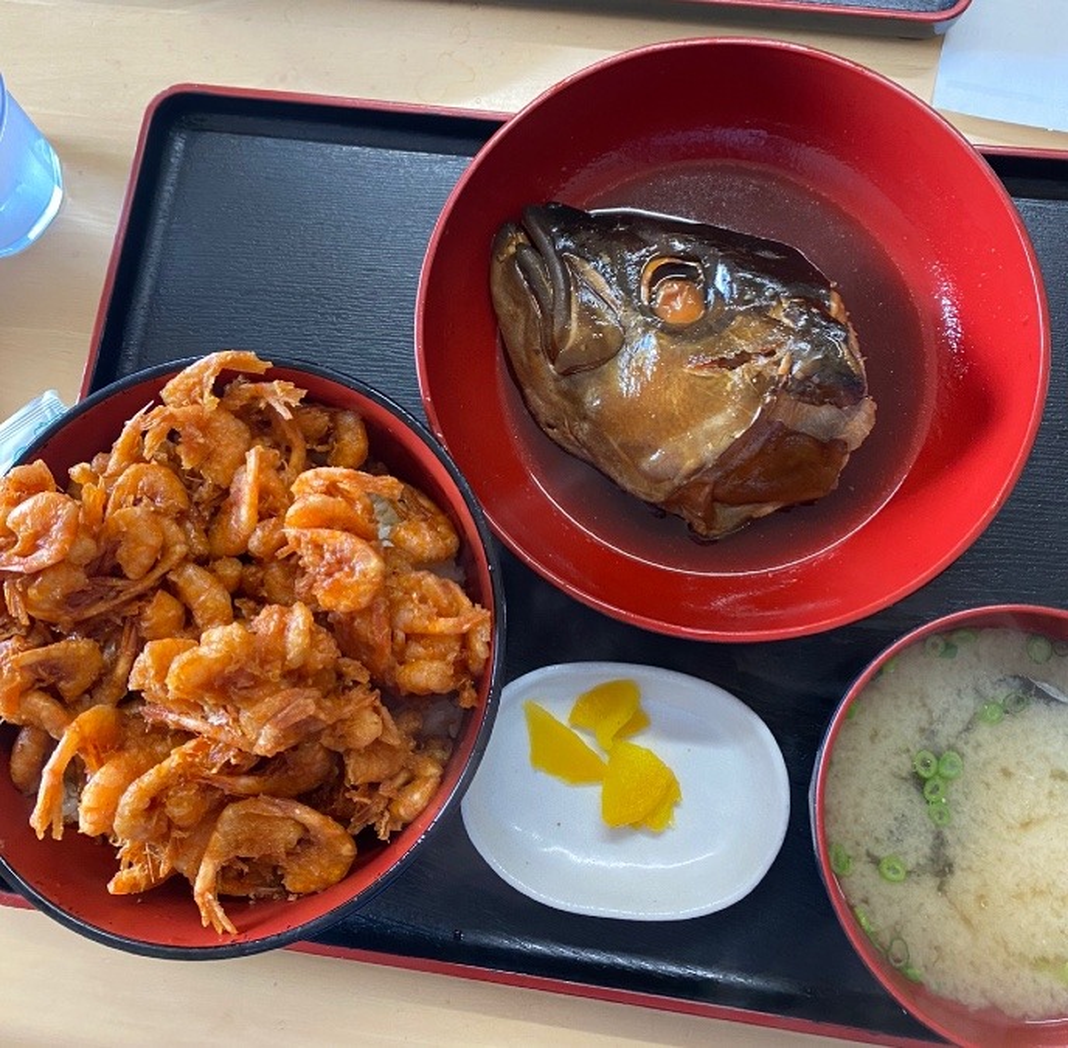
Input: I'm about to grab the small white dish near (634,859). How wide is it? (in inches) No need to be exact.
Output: 4 inches
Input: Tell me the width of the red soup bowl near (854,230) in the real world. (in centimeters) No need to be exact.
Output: 18 centimeters
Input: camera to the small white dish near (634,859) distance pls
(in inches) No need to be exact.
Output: 17 inches
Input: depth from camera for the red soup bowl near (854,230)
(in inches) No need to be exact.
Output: 17 inches
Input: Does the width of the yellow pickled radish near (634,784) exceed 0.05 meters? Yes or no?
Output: no
